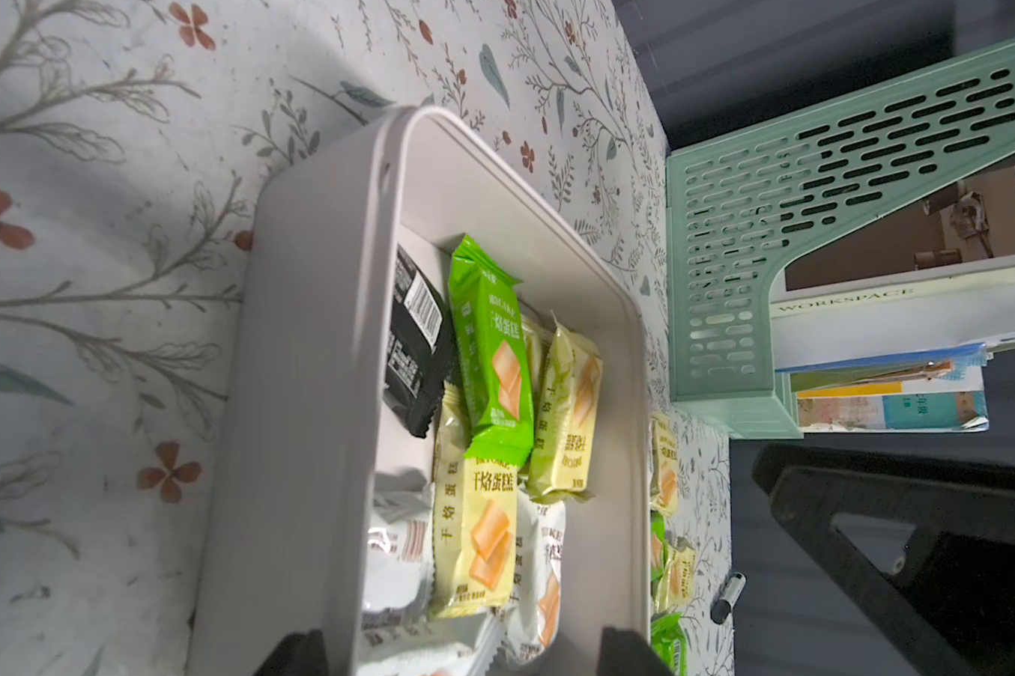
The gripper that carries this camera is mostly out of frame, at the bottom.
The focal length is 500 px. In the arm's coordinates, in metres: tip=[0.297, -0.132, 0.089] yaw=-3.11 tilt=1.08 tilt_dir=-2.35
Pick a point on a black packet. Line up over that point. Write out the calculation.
Black packet: pixel (423, 330)
Spot straight below the gripper: (240, 600)
Offset right in the image: about 0.059 m
Offset up in the image: about 0.081 m
Image right, in the arm's axes = (cos(yaw), sin(yaw)) = (cos(-3.11), sin(-3.11)) = (-1.000, -0.032)
Image up, in the arm's axes = (-sin(yaw), cos(yaw)) = (0.032, -1.000)
Move = offset right * image right + offset up * image up = 0.059 * (-1.000, -0.032) + 0.081 * (0.032, -1.000) = (-0.056, -0.083) m
New position = tip + move = (0.297, -0.132) + (-0.056, -0.083) = (0.241, -0.215) m
Length of the move = sqrt((-0.056)^2 + (-0.083)^2) = 0.100 m
Already lined up (within 0.02 m)? 0.100 >= 0.02, so no
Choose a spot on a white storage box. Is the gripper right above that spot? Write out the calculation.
White storage box: pixel (288, 595)
Spot straight below the gripper: (240, 600)
Offset right in the image: about -0.012 m, after correcting for the viewing angle (in raw pixels, the point is right of the landing spot)
Offset up in the image: about 0.007 m
Image right, in the arm's axes = (cos(yaw), sin(yaw)) = (cos(-3.11), sin(-3.11)) = (-1.000, -0.032)
Image up, in the arm's axes = (-sin(yaw), cos(yaw)) = (0.032, -1.000)
Move = offset right * image right + offset up * image up = -0.012 * (-1.000, -0.032) + 0.007 * (0.032, -1.000) = (0.012, -0.007) m
New position = tip + move = (0.297, -0.132) + (0.012, -0.007) = (0.309, -0.139) m
Length of the move = sqrt(0.012^2 + (-0.007)^2) = 0.014 m
Lined up (within 0.02 m)? 0.014 < 0.02, so yes
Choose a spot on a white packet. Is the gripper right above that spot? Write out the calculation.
White packet: pixel (533, 611)
Spot straight below the gripper: (240, 600)
Offset right in the image: about 0.127 m
Offset up in the image: about -0.024 m
Image right, in the arm's axes = (cos(yaw), sin(yaw)) = (cos(-3.11), sin(-3.11)) = (-1.000, -0.032)
Image up, in the arm's axes = (-sin(yaw), cos(yaw)) = (0.032, -1.000)
Move = offset right * image right + offset up * image up = 0.127 * (-1.000, -0.032) + (-0.024) * (0.032, -1.000) = (-0.128, 0.020) m
New position = tip + move = (0.297, -0.132) + (-0.128, 0.020) = (0.169, -0.112) m
Length of the move = sqrt((-0.128)^2 + 0.020^2) = 0.130 m
Lined up (within 0.02 m)? 0.130 >= 0.02, so no
